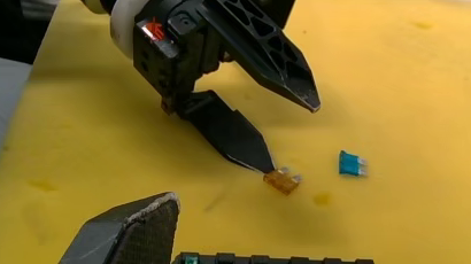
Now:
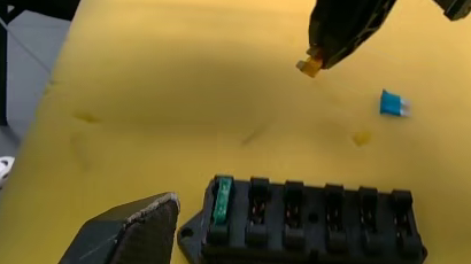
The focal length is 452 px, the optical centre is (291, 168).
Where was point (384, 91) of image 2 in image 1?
[342, 152]
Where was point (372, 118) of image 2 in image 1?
[332, 179]
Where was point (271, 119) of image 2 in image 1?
[233, 183]
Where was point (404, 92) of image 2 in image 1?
[361, 152]
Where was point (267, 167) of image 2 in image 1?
[231, 236]
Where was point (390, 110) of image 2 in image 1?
[348, 171]
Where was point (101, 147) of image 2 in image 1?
[59, 218]
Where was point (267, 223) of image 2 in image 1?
out of view
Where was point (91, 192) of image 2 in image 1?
out of view
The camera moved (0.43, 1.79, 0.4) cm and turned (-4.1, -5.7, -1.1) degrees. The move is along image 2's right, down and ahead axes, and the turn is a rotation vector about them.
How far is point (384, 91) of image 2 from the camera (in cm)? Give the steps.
Same point in image 1: (342, 152)
Lens distortion: small
Corrected for the turn = (342, 152) rotated by (4.1, 5.7, 1.1) degrees = (389, 120)
Parallax in y = 120 - 91 = 29 px
Pixels from centre = 120 - 168 = -48 px
Depth = (focal length * move down - pixels from centre * move ahead) / parallax = (452 * 1.79 - (-48) * 0.4) / 29 = (809.08 - (-19.2)) / 29 = 828.28 / 29 = 28.6 cm
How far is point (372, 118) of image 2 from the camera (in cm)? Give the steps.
Same point in image 1: (332, 179)
Lens distortion: small
Corrected for the turn = (332, 179) rotated by (4.1, 5.7, 1.1) degrees = (378, 148)
Parallax in y = 148 - 118 = 30 px
Pixels from centre = 148 - 168 = -20 px
Depth = (focal length * move down - pixels from centre * move ahead) / parallax = (452 * 1.79 - (-20) * 0.4) / 30 = (809.08 - (-8)) / 30 = 817.08 / 30 = 27.2 cm
